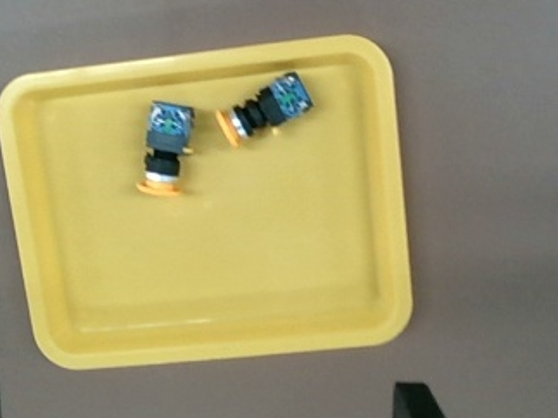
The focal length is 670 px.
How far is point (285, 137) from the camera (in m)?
0.581
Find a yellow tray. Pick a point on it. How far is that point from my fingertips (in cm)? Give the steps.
Where the fingertips would meet: at (203, 399), depth ≈ 16.4 cm
Yellow tray: at (280, 249), depth ≈ 59.5 cm
Ahead = object depth - fingertip depth = 59.5 - 16.4 = 43.1 cm
Right of the fingertips ≈ 4.0 cm
Down from the fingertips ≈ 2.3 cm
Distance = √(ahead² + right² + down²) = √(43.1² + 4.0² + 2.3²) = 43.3 cm
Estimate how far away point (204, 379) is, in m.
0.618
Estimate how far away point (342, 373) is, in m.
0.607
